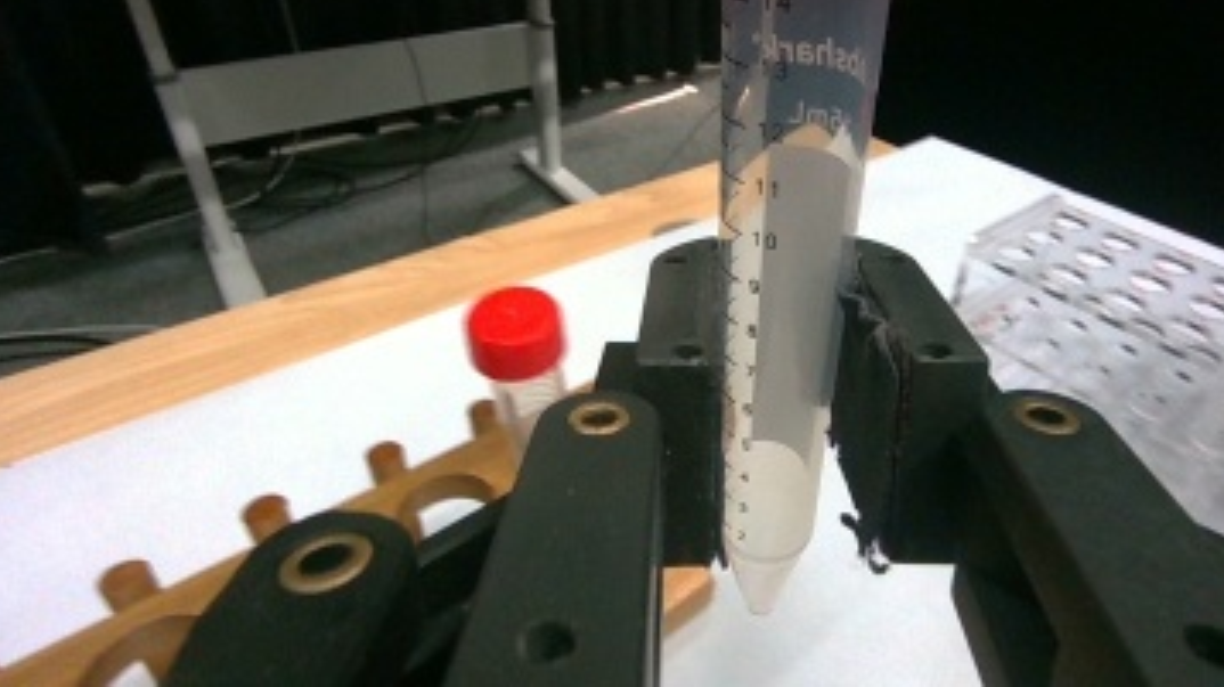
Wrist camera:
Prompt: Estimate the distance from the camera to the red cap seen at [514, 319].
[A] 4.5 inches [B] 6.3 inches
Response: [B] 6.3 inches

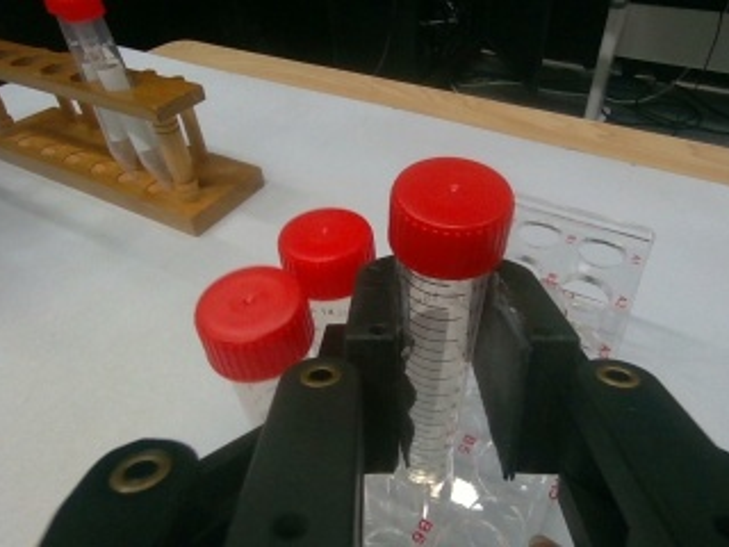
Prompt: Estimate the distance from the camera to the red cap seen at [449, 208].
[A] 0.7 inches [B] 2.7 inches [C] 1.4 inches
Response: [B] 2.7 inches

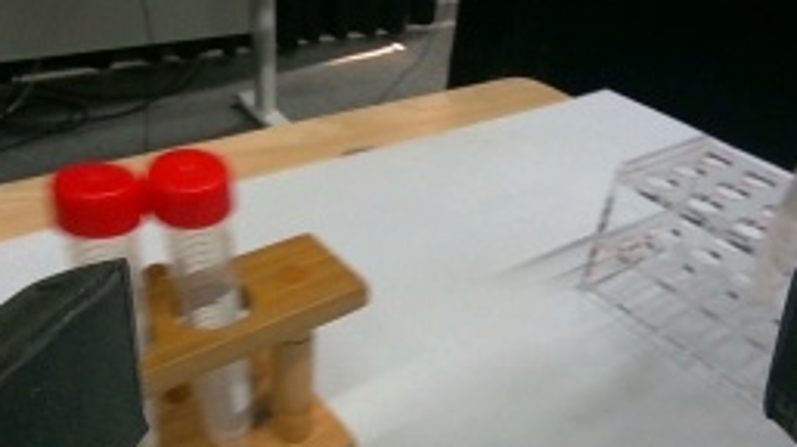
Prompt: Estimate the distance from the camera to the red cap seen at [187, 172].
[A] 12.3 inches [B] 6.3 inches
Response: [B] 6.3 inches

